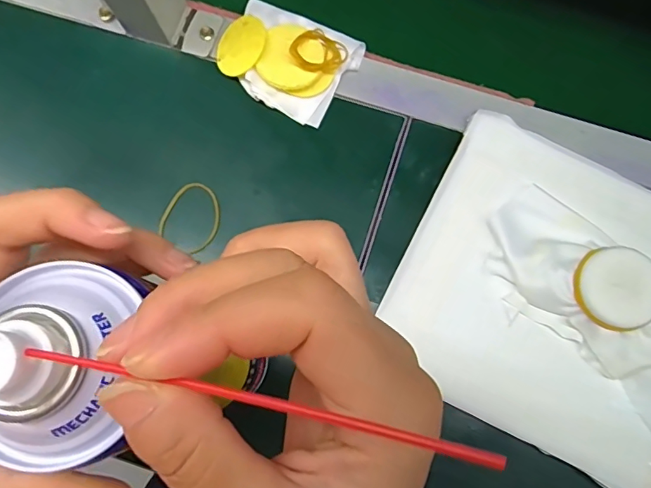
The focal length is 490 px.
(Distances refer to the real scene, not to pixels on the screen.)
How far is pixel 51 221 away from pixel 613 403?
347 mm

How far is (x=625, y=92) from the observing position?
45.6cm

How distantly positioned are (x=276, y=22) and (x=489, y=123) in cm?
18.6

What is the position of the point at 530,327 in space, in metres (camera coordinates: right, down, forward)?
(0.143, 0.058, 0.331)

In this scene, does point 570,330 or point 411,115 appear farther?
point 411,115

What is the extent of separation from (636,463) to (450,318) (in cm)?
15.3

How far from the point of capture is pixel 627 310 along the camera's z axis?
0.31 meters

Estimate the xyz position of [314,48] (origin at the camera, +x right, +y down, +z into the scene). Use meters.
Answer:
(-0.008, -0.153, 0.384)

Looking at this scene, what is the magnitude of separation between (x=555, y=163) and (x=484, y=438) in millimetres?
204

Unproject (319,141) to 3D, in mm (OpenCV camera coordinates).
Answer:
(-4, -80, 382)

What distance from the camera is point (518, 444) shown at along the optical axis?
32.3cm

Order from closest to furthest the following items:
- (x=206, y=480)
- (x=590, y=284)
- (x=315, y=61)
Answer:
(x=206, y=480)
(x=590, y=284)
(x=315, y=61)

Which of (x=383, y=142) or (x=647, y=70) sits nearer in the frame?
(x=383, y=142)

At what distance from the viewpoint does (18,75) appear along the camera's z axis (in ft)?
1.35

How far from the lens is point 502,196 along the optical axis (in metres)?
0.35

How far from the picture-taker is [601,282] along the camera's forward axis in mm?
312

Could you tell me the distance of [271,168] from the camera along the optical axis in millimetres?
372

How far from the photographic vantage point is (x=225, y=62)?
39.9 cm

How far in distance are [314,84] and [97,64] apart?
17.5 cm

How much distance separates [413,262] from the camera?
34.9cm

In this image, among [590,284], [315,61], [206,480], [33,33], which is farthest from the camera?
[33,33]

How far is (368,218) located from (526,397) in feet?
0.55

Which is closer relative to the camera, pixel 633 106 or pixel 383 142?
pixel 383 142
